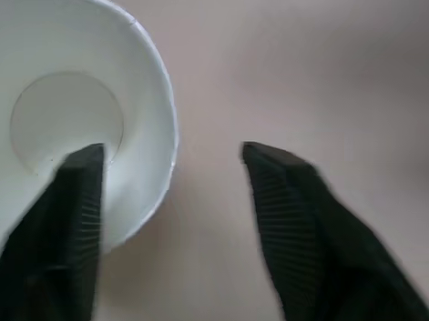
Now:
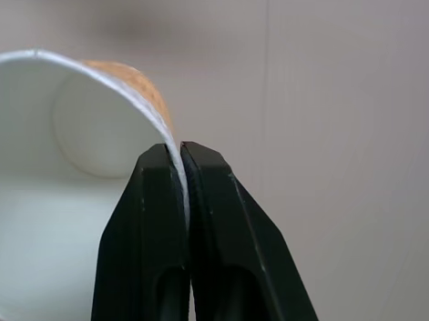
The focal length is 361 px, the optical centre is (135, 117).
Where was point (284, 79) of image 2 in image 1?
out of view
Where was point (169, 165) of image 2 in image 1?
on the gripper
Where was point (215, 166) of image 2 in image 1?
on the gripper
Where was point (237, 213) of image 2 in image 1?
on the gripper
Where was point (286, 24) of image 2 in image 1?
out of view
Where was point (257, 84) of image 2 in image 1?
out of view
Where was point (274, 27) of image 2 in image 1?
out of view
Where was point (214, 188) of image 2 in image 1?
on the gripper
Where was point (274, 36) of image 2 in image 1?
out of view
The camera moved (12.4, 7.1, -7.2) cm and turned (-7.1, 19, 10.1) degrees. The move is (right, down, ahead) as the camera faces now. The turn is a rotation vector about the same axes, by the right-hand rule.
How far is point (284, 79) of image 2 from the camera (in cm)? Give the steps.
Same point in image 1: out of view, so can't triangulate
Depth: about 38.0 cm
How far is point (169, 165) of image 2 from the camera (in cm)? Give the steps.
Same point in image 1: it moves with the camera, so can't triangulate
Depth: about 7.6 cm
